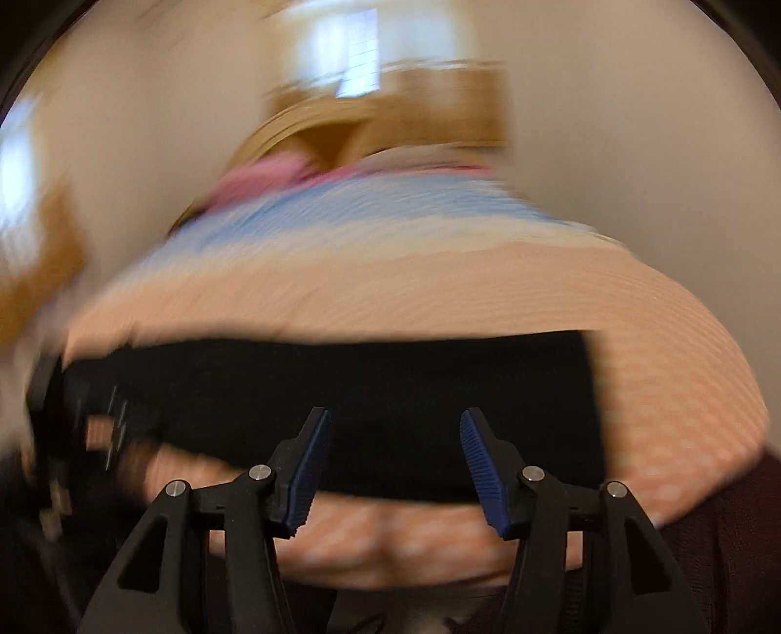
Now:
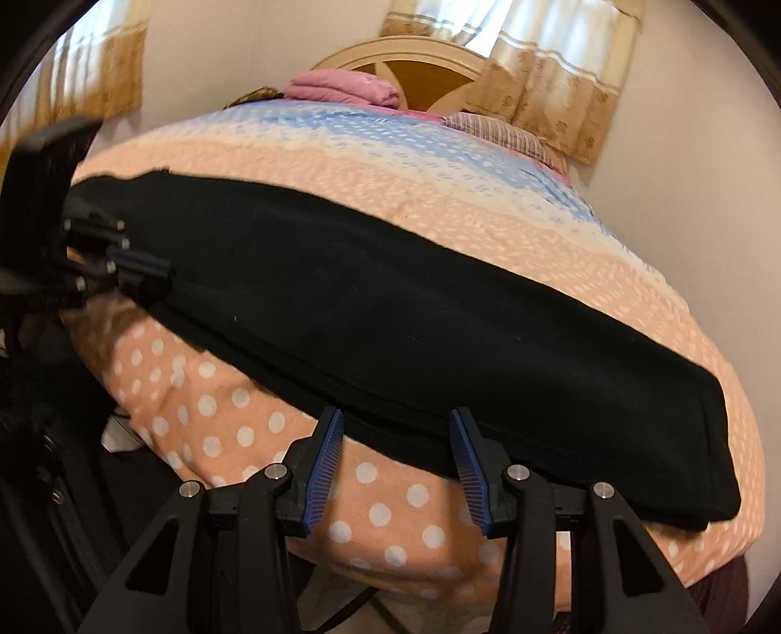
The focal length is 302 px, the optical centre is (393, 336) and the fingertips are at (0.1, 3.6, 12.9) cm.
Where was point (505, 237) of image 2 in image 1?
[392, 286]
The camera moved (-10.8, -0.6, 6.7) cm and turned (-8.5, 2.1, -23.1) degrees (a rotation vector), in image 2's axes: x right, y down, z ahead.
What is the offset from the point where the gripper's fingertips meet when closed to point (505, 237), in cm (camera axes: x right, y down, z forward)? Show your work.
Match in image 1: (392, 286)
Lens distortion: too large to triangulate
Depth ~ 31.4 cm
Right of the camera ~ 12.9 cm
Down from the camera ~ -11.3 cm
From the fingertips = (right, down, depth) - fingertips = (12.9, -11.3, 31.4) - (0.1, 3.6, 12.9) = (12.8, -14.9, 18.5) cm
Would closing now pinch that exact spot? no
